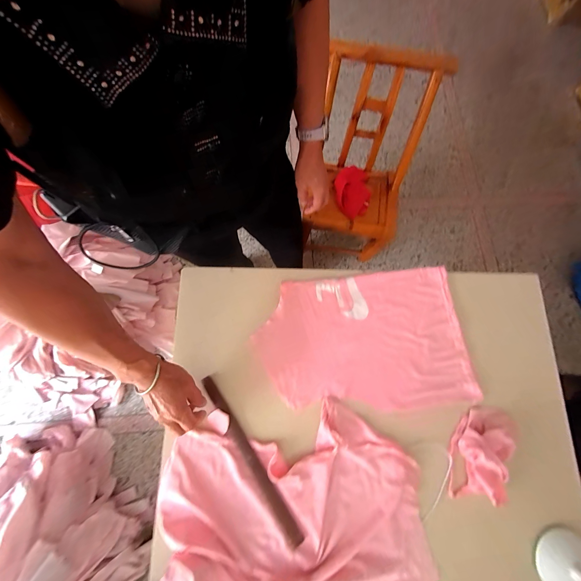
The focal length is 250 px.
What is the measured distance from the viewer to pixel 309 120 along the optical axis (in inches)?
16.50

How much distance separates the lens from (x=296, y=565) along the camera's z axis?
1.361 ft

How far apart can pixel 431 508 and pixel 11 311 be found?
678 millimetres

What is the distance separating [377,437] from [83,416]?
1.16 m

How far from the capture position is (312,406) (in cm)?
47.7

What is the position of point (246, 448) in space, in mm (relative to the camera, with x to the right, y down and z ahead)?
(-80, 290, 456)

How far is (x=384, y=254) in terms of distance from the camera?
1228 millimetres

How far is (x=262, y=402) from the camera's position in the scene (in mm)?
474

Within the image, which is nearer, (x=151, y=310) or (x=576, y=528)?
(x=576, y=528)

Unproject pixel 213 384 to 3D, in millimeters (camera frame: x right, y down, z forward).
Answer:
(-148, 181, 479)

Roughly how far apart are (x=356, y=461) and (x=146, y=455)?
94.6cm

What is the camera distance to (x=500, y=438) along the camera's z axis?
1.462ft

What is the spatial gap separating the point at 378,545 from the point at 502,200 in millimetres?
1507

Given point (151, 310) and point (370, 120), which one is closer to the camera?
point (151, 310)

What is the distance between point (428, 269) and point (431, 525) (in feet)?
1.56

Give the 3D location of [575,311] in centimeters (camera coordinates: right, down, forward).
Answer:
(131.7, 9.7, 115.1)

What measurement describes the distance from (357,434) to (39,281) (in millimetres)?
524

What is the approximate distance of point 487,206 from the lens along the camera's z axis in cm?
124.3

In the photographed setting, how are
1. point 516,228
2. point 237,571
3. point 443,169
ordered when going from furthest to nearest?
point 443,169 → point 516,228 → point 237,571

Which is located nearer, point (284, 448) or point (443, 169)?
point (284, 448)

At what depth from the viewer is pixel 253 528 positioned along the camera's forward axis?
0.43 metres

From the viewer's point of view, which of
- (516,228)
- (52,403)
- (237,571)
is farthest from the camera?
(516,228)

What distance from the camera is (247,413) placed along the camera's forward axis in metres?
0.47
